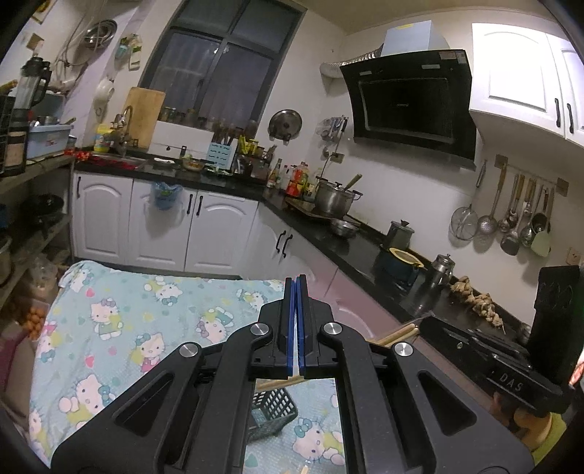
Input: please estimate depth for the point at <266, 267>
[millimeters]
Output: 1290
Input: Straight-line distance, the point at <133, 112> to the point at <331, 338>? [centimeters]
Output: 190.3
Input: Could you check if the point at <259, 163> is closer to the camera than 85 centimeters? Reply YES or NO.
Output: NO.
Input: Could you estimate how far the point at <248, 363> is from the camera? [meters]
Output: 0.060
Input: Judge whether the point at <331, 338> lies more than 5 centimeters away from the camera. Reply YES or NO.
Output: YES.
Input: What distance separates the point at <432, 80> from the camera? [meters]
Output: 0.734
